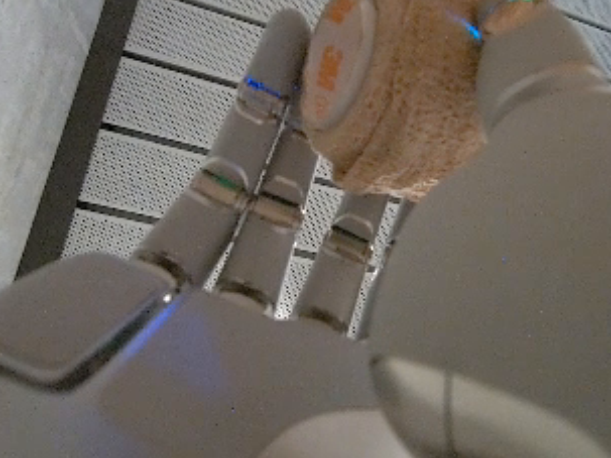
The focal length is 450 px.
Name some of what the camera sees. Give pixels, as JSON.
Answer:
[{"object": "roll", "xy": [424, 59]}]

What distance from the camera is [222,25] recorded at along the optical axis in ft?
4.299

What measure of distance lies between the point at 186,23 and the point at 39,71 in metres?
0.433

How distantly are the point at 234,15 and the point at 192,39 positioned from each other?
14.5 cm

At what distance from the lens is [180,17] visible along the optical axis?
129.1cm

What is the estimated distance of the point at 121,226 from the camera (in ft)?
3.860

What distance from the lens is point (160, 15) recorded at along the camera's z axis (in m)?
1.282

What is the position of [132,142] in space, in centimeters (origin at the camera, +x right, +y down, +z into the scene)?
(-44.9, -21.3, 121.1)

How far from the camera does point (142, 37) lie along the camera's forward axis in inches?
49.68

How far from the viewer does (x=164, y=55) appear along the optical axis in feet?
4.150

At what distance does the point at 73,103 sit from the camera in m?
1.204

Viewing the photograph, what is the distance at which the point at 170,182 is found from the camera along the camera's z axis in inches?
47.77

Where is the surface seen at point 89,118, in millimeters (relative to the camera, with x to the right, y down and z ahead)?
(-552, -268, 1201)

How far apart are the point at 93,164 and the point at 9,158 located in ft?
0.749
